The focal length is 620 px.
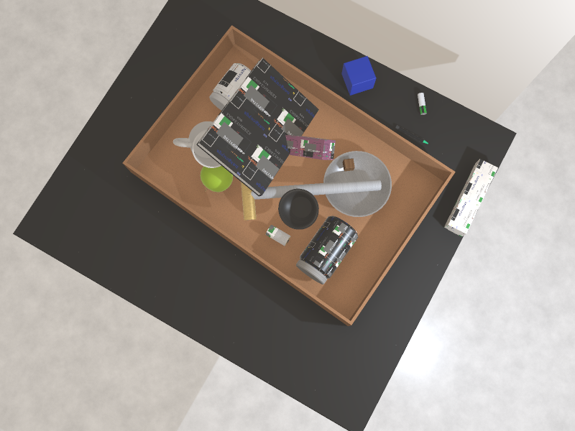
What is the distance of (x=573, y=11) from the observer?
4.529 ft

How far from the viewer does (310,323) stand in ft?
4.39

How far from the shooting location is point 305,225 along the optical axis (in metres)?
1.32

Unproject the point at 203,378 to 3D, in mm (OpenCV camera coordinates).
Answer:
(-261, 507, 1919)

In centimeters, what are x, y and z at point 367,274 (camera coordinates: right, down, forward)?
(17.7, 12.9, 135.8)

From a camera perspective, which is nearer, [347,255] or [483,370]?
[347,255]

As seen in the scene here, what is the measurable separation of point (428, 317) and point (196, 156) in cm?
101.4

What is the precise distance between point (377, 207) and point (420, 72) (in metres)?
0.79

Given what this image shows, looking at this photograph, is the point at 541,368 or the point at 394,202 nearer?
the point at 394,202

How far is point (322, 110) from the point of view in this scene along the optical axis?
4.712 ft

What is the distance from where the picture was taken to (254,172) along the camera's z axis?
1.28 metres

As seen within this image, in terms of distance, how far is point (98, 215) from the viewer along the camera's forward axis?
4.562 ft

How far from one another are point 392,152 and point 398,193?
0.319 ft

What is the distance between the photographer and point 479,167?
1.37m

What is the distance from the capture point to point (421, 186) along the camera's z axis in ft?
4.59

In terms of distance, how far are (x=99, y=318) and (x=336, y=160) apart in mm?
1019

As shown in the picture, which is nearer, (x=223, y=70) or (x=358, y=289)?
(x=358, y=289)
